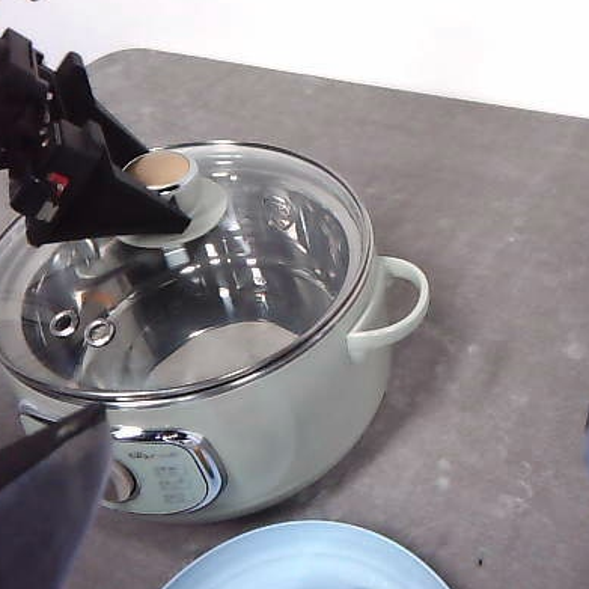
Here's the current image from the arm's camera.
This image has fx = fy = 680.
Measured from the fingertips, the lid at (109,318) is 0.381 m away.
